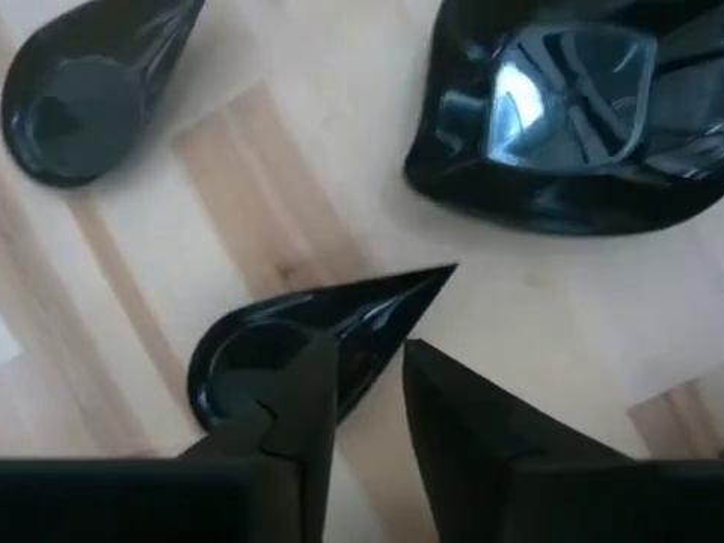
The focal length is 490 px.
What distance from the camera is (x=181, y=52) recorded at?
15.1 centimetres

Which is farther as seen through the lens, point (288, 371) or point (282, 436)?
point (288, 371)

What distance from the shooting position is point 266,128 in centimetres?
16.5

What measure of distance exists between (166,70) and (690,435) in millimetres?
207

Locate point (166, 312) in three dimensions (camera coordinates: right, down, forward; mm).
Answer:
(-71, 15, 172)

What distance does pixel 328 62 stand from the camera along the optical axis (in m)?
0.162

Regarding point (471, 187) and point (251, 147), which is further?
point (251, 147)

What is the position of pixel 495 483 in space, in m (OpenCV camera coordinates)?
(0.017, 0.027, 0.063)

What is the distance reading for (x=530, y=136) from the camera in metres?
0.132

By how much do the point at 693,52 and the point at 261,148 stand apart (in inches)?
4.90

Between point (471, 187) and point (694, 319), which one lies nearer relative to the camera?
point (471, 187)

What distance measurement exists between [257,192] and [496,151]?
80 mm

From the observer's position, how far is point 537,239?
16.4 centimetres

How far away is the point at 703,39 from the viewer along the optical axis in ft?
0.430

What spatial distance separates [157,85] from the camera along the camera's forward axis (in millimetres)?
151

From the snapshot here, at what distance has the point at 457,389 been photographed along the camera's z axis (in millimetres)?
80

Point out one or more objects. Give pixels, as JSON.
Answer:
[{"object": "teardrop plate", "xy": [293, 347]}]

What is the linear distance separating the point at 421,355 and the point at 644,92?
9.3 cm
